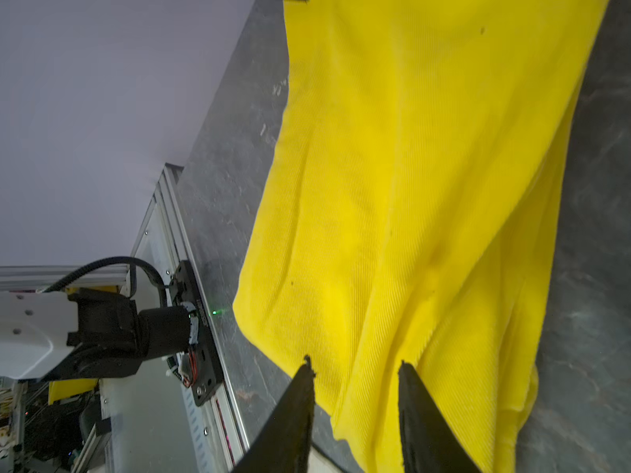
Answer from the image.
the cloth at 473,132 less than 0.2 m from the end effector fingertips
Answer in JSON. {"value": true}
